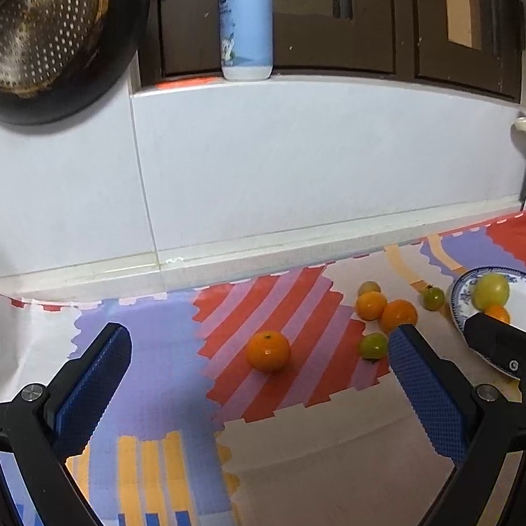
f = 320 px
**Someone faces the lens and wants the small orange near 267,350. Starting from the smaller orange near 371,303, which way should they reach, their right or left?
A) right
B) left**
A)

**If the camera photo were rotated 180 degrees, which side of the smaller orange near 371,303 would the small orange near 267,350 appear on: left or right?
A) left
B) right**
B)

